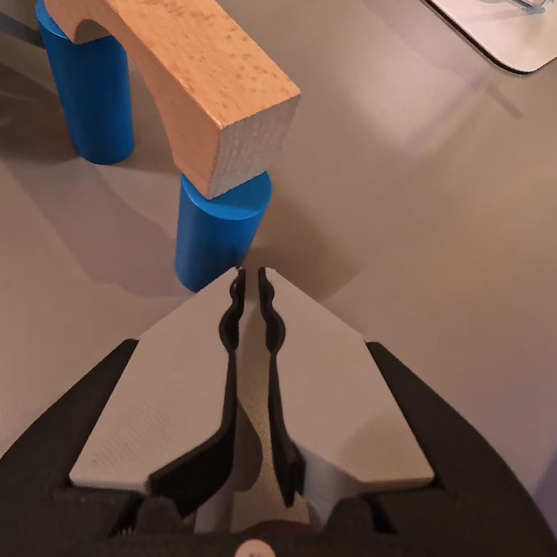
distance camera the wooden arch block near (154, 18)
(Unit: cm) 10.2 cm.
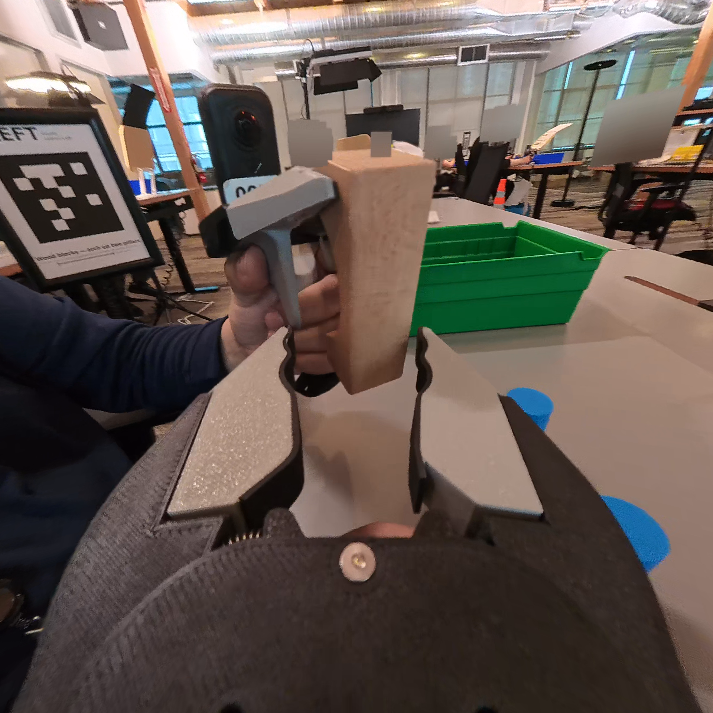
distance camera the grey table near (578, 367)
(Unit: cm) 33.3 cm.
